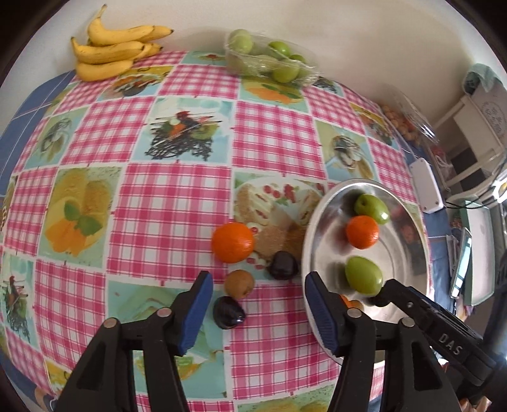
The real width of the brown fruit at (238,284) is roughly 24 millimeters.
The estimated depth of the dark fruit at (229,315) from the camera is 144 millimeters.
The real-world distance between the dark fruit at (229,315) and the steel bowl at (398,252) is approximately 262 millimeters.
